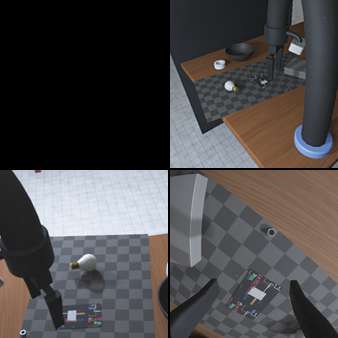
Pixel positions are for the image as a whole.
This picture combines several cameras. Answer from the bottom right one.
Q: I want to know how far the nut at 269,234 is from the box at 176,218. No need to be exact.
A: approx. 12 cm
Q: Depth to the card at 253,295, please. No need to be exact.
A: approx. 19 cm
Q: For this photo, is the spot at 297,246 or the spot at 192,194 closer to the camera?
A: the spot at 192,194
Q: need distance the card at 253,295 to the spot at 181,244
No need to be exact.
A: approx. 13 cm
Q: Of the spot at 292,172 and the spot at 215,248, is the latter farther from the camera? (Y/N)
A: Y
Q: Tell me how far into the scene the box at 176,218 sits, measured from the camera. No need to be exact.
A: approx. 13 cm
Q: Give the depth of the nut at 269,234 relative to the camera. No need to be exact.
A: approx. 15 cm
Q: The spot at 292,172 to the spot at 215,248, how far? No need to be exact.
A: approx. 14 cm
